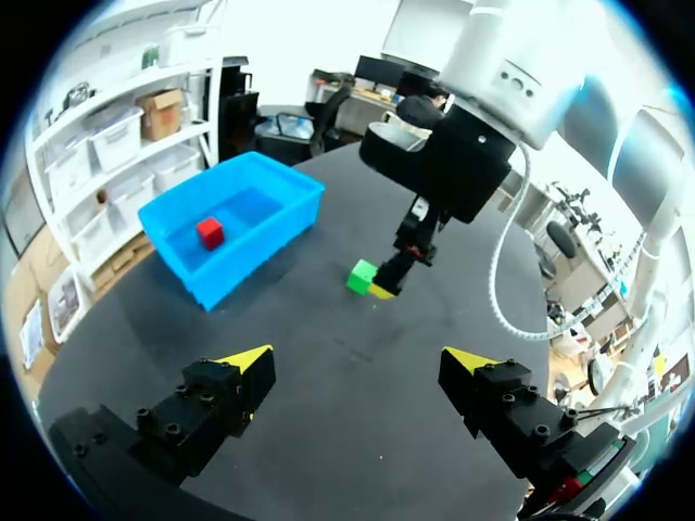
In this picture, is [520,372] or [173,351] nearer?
[520,372]

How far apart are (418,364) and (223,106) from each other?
5.369ft

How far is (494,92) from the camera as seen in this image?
0.280 ft

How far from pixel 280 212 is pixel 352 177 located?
296 mm

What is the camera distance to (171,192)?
22.7 centimetres

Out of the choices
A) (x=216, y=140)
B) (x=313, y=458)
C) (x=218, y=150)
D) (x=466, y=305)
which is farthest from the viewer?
(x=218, y=150)

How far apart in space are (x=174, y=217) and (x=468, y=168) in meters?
0.364

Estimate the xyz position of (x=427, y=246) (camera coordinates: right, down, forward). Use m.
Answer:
(0.050, -0.014, 0.159)

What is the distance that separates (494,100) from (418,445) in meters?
0.308

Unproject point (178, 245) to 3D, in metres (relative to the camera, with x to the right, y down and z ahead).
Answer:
(-0.256, -0.029, 0.254)

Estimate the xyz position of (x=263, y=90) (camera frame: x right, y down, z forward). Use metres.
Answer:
(-0.862, -1.608, 1.514)

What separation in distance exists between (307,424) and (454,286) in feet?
0.999

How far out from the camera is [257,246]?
0.252 metres

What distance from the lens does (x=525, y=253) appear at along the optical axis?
1.793ft

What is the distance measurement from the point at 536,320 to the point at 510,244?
250 millimetres

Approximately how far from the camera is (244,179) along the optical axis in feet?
1.156

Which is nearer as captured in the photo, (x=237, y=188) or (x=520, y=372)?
(x=520, y=372)

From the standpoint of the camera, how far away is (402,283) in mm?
200

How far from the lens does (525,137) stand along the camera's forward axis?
0.322 feet

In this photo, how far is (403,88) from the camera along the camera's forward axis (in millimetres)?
2101

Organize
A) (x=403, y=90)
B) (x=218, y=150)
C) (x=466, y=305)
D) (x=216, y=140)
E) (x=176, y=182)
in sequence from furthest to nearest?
(x=403, y=90) → (x=218, y=150) → (x=216, y=140) → (x=176, y=182) → (x=466, y=305)

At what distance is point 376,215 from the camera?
0.427 meters

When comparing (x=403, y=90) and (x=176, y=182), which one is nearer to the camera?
(x=176, y=182)
